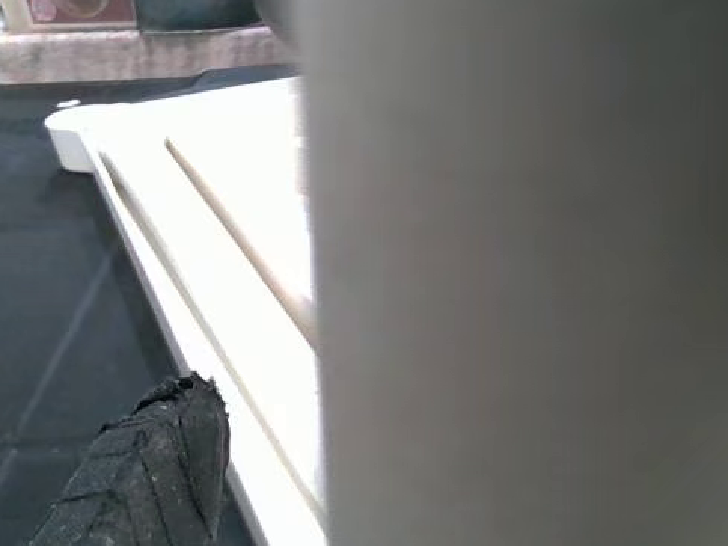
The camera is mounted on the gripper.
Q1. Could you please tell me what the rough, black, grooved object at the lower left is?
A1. A gripper finger

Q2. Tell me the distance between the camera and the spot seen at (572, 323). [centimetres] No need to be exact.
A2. 4 centimetres

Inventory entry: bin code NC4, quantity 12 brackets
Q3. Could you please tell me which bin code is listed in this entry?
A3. NC4

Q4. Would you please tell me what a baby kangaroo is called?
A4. A joey

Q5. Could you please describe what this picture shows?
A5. A large blurry grey shape blocks the right side of the view, while a bright white ridged object rests on a dark surface beside a worn black gripper finger.

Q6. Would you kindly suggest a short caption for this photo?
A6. White ridged panel behind a grey blur

